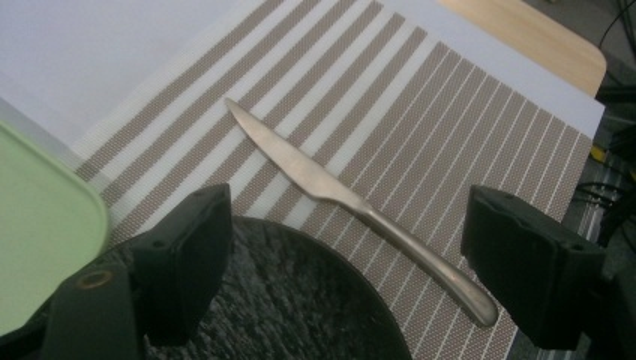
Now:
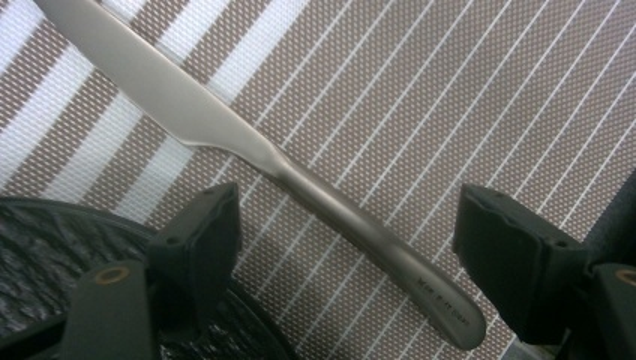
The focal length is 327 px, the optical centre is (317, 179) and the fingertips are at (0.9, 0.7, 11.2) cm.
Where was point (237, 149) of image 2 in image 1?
[341, 201]
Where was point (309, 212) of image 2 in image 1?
[381, 238]
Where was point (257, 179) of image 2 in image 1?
[351, 219]
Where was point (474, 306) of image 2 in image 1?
[490, 300]
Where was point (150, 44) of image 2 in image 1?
[296, 148]
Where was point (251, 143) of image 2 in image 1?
[348, 197]
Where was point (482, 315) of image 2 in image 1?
[495, 306]
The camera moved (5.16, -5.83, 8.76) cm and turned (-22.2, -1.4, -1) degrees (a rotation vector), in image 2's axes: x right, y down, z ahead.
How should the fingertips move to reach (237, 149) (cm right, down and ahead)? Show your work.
Match in image 1: (341, 201)
Lens distortion: small
Corrected for the turn = (341, 201) rotated by (22.2, 1.4, 1) degrees = (351, 71)
Shift in x = 351 − 237 = 114 px
Pixels from centre = 351 − 317 = 34 px
Depth = (focal length × move right − pixels from centre × move ahead) ÷ shift = (327 × 5.16 − 34 × 8.76) ÷ 114 = (1687.32 − 297.84) ÷ 114 = 1389.48 ÷ 114 = 12.2 cm
Right of the camera = (x − centre x) × depth ÷ focal length = (237 − 317) × 12.2 ÷ 327 = -3.0 cm
Down from the camera = (y − centre y) × depth ÷ focal length = (149 − 179) × 12.2 ÷ 327 = -1.1 cm
From the fingertips = (right, down, depth) − fingertips = (-3.0, -1.1, 12.2) − (0.9, 0.7, 11.2) = (-3.9, -1.8, 1.0) cm
Is that point where the fingertips would close? maybe
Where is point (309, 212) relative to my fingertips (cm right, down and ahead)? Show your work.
Match in image 1: (381, 238)
Lens distortion: small
Corrected for the turn = (381, 238) rotated by (22.2, 1.4, 1) degrees = (390, 111)
Shift in y = 111 − 212 = -101 px
Pixels from centre = 111 − 179 = -68 px
Depth = (focal length × move down − pixels from centre × move ahead) ÷ shift = (327 × (-5.83) − (-68) × 8.76) ÷ (-101) = (-1906.41 − (-595.68)) ÷ (-101) = -1310.73 ÷ (-101) = 13.0 cm
Right of the camera = (x − centre x) × depth ÷ focal length = (309 − 317) × 13.0 ÷ 327 = -0.3 cm
Down from the camera = (y − centre y) × depth ÷ focal length = (212 − 179) × 13.0 ÷ 327 = 1.3 cm
From the fingertips = (right, down, depth) − fingertips = (-0.3, 1.3, 13.0) − (0.9, 0.7, 11.2) = (-1.2, 0.6, 1.8) cm
Is that point where the fingertips would close? maybe
